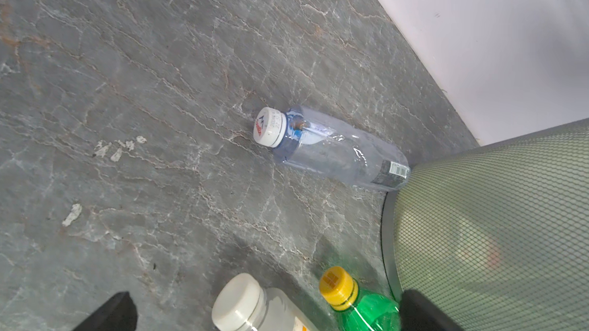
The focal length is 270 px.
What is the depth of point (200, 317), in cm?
21.6
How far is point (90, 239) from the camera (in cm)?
19.1
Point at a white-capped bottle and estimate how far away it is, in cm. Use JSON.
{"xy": [313, 142], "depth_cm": 24.1}
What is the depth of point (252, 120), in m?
0.274
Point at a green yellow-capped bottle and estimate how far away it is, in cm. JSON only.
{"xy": [366, 311], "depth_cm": 24.0}
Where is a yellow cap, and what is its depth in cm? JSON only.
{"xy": [340, 289], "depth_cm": 23.2}
